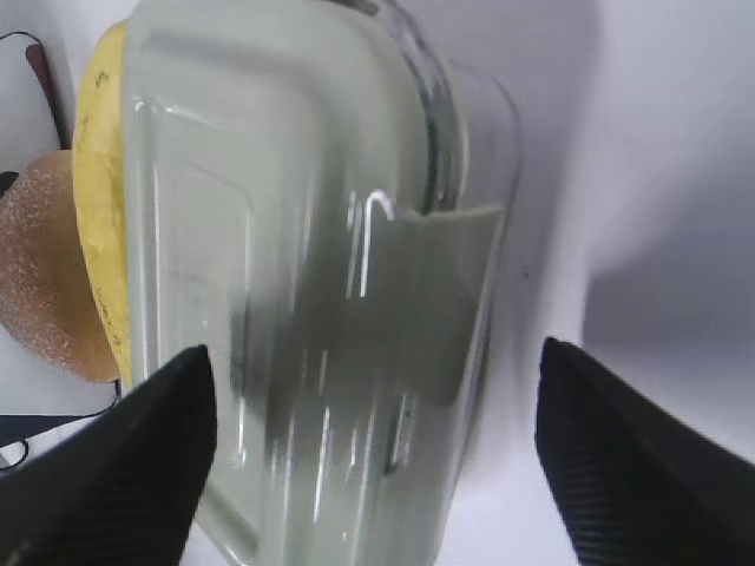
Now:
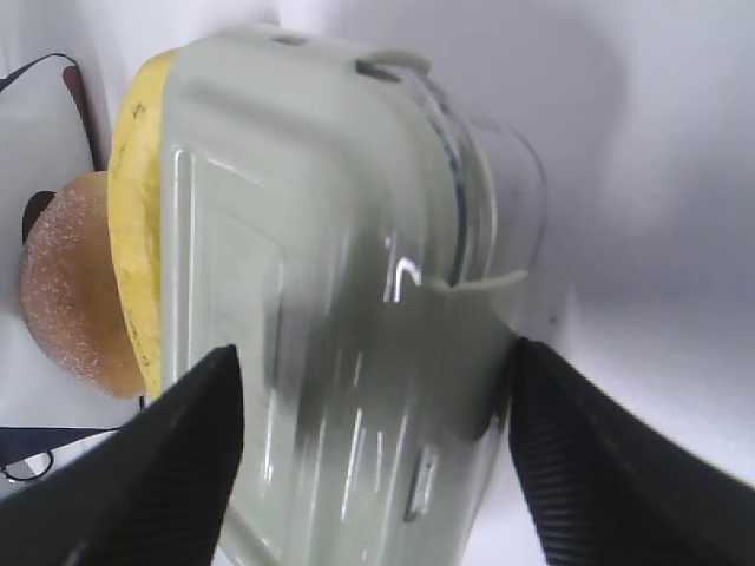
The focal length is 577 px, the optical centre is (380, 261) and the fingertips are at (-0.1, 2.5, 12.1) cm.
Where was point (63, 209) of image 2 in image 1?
[27, 187]
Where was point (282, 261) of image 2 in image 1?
[248, 209]
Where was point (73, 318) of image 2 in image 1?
[41, 299]
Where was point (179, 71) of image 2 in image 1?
[139, 21]
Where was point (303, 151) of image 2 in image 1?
[266, 88]
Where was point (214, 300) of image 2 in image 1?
[181, 262]
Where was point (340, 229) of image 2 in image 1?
[305, 167]
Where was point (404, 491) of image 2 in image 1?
[382, 444]
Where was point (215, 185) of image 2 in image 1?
[177, 136]
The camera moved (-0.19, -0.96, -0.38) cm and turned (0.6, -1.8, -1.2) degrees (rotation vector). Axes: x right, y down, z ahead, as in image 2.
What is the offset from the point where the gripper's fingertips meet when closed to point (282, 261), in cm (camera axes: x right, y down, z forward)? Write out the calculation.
Same point in image 1: (248, 209)
Lens distortion: small
Without the rotation = (248, 209) rotated by (-0.6, 1.8, 1.2) degrees = (268, 213)
Disparity in y = 213 - 261 = -48 px
Pixels from centre = 213 - 261 = -48 px
Depth = (focal length * move down - pixels from centre * move ahead) / disparity = (577 * (-0.96) - (-48) * (-0.38)) / (-48) = (-553.92 - 18.24) / (-48) = -572.16 / (-48) = 11.9 cm
Right of the camera = (x - centre x) * depth / focal length = (282 - 380) * 11.9 / 577 = -2.0 cm
Down from the camera = (y - centre y) * depth / focal length = (261 - 261) * 11.9 / 577 = 0.0 cm
Offset = (right, down, depth) - fingertips = (-2.0, 0.0, 11.9) - (-0.1, 2.5, 12.1) = (-1.9, -2.5, -0.2) cm
If I closed now, would that point be between the fingertips? no
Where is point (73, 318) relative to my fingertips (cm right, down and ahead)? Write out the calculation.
Same point in image 1: (41, 299)
Lens distortion: small
Without the rotation = (41, 299) rotated by (-0.6, 1.8, 1.2) degrees = (64, 298)
Disparity in y = 298 - 318 = -20 px
Pixels from centre = 298 - 261 = 37 px
Depth = (focal length * move down - pixels from centre * move ahead) / disparity = (577 * (-0.96) - 37 * (-0.38)) / (-20) = (-553.92 - (-14.06)) / (-20) = -539.86 / (-20) = 27.0 cm
Right of the camera: about -14.2 cm
Down from the camera: about 2.7 cm
Offset = (right, down, depth) - fingertips = (-14.2, 2.7, 27.0) - (-0.1, 2.5, 12.1) = (-14.1, 0.2, 14.9) cm
If I closed now, would that point be between the fingertips? no
